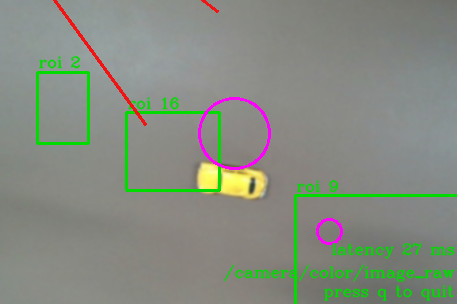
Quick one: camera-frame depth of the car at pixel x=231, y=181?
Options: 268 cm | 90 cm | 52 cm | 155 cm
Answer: 52 cm
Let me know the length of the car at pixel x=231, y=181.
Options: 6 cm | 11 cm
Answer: 11 cm
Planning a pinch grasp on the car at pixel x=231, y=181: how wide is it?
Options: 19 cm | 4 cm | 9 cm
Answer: 4 cm
